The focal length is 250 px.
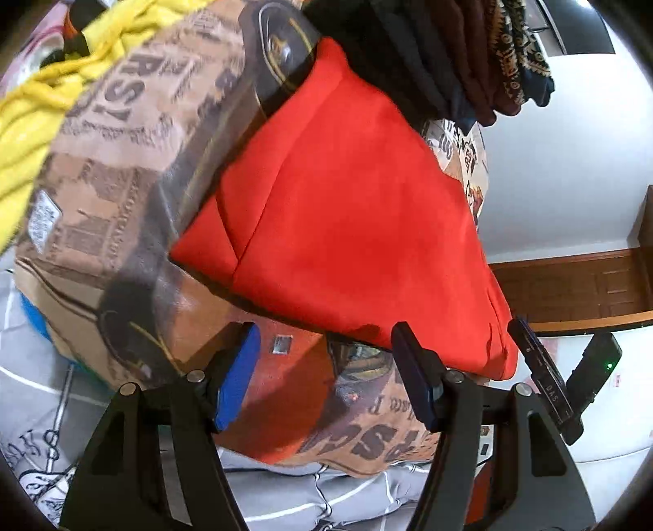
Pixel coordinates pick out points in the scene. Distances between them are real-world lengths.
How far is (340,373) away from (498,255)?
239.0 cm

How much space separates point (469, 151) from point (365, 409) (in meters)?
0.784

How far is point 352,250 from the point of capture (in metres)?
0.153

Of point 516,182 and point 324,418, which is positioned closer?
point 324,418

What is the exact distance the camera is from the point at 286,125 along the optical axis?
0.436 ft

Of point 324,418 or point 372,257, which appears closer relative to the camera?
point 324,418

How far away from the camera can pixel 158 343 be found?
0.095m

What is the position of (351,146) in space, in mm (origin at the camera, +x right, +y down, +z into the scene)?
(19, -85, 171)

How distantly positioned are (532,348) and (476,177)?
69.2cm

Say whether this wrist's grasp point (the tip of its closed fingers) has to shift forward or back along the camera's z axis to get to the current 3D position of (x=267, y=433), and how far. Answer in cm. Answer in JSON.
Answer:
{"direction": "back", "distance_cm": 2.5}

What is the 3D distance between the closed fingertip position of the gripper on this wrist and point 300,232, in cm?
5.2

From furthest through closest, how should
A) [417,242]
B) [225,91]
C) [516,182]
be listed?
[516,182], [417,242], [225,91]

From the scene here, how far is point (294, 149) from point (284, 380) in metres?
0.130

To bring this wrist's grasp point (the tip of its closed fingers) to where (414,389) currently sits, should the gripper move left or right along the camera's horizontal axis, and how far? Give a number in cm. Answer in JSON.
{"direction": "right", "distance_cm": 3.4}

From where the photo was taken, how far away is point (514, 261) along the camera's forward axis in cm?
177.6

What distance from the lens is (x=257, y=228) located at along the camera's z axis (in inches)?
4.60

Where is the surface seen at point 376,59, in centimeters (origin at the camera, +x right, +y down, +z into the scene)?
(6.1, -24.7, 22.6)

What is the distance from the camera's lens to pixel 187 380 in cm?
6.8

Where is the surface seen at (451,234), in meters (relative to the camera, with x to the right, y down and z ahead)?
(0.138, -0.031, 0.251)

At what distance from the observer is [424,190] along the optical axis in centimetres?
23.0

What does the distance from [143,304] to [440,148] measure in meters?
0.433

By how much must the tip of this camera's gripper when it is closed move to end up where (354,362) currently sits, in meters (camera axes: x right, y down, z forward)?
(0.017, 0.024, 0.007)

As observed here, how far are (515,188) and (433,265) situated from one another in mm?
1787

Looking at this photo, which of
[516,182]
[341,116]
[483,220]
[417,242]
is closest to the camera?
[341,116]

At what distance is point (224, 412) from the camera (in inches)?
2.55

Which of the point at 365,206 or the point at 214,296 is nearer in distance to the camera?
the point at 214,296

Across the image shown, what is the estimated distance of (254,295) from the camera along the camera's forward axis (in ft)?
0.380
